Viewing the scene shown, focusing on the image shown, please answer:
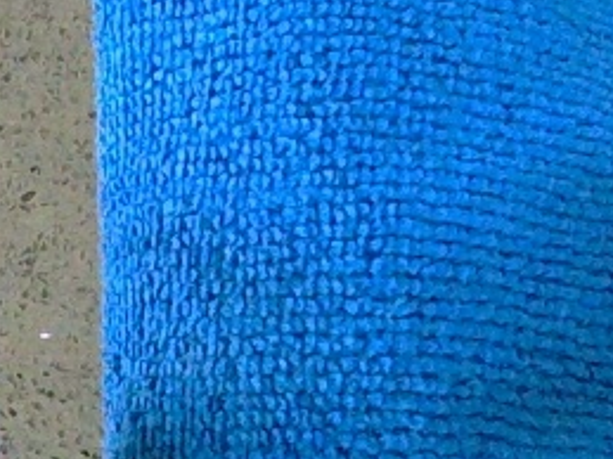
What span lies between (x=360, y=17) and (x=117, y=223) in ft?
0.122

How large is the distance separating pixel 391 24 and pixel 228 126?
0.022 metres

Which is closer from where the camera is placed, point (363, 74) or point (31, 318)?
point (363, 74)

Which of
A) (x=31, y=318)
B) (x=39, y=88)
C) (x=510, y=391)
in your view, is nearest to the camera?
(x=510, y=391)

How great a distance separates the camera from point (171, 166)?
0.108 meters

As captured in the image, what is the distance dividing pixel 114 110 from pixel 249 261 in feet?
0.092

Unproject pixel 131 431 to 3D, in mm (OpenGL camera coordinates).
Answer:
(-19, -22, -103)

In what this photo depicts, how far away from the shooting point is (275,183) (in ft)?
0.340

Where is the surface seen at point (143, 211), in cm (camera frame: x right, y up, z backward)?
(-1.9, 0.2, -10.8)

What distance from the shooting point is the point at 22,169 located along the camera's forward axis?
274 mm

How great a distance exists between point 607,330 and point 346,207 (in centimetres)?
3.4

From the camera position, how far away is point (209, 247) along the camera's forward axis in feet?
0.339

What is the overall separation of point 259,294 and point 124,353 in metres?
0.018

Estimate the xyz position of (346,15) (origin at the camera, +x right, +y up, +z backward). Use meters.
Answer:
(0.005, 0.025, -0.109)

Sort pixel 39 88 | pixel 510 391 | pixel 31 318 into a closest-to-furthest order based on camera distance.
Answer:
pixel 510 391 < pixel 31 318 < pixel 39 88

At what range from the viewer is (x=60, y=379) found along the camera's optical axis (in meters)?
0.254

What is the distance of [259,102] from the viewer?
4.20 inches

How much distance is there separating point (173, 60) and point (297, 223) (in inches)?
1.00

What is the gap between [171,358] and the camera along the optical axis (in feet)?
0.335

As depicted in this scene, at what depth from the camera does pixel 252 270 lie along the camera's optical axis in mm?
101

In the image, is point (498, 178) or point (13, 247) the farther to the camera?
point (13, 247)

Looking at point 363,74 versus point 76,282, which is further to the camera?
point 76,282

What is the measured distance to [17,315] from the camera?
26.0 centimetres
